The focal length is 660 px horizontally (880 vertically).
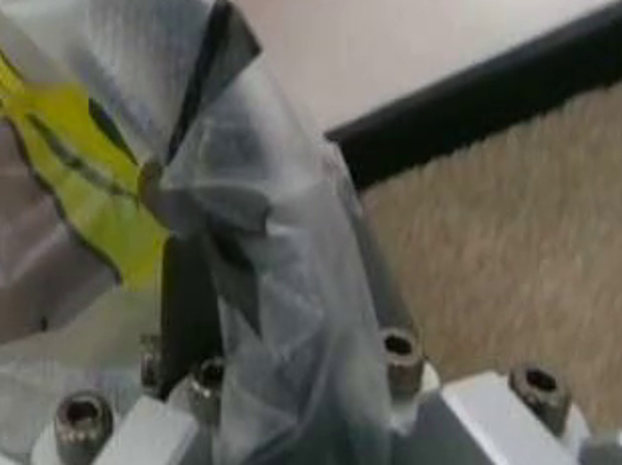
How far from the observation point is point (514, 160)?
490 mm

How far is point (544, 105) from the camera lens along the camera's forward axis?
49.3 cm

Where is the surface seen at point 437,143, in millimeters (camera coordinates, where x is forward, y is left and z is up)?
(502, -89, 49)

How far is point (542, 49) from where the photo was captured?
1.545ft

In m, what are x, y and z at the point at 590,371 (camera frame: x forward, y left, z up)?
(0.406, -0.153, -0.058)

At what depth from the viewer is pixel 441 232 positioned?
18.97 inches

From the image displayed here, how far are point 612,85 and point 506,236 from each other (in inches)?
4.36

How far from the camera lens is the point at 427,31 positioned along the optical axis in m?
0.456

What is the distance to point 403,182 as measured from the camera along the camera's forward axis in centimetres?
51.0

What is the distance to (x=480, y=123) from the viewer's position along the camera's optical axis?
19.50 inches

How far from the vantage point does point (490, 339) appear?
0.435 meters

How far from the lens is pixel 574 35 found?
468mm

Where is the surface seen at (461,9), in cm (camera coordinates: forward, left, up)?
(45.1, -9.6, 11.0)
